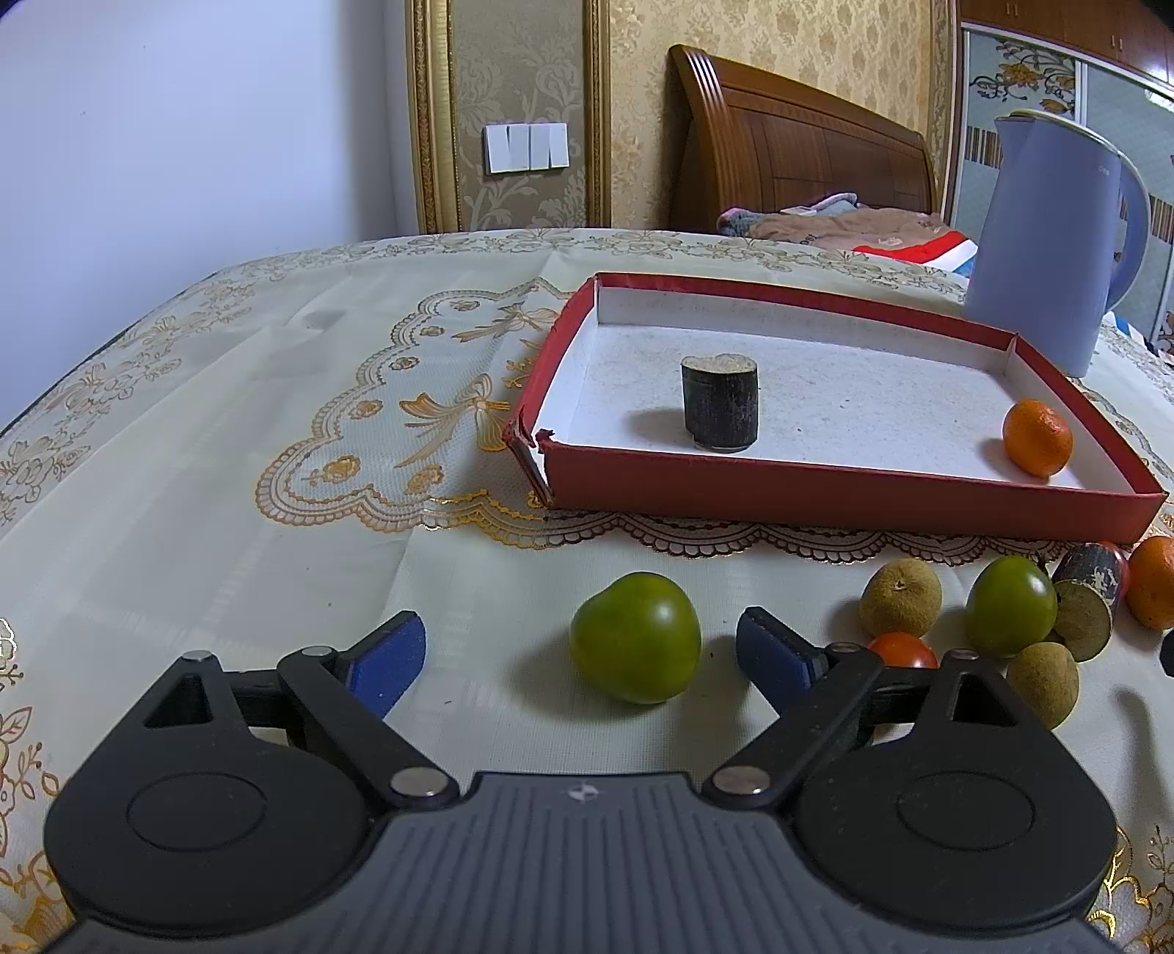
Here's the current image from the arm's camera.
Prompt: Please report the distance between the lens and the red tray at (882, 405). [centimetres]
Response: 26.6 centimetres.

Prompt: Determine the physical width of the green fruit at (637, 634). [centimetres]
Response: 3.3 centimetres.

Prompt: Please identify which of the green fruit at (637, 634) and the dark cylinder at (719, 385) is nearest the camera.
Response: The green fruit.

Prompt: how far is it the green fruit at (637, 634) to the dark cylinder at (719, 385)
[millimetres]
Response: 127 millimetres.

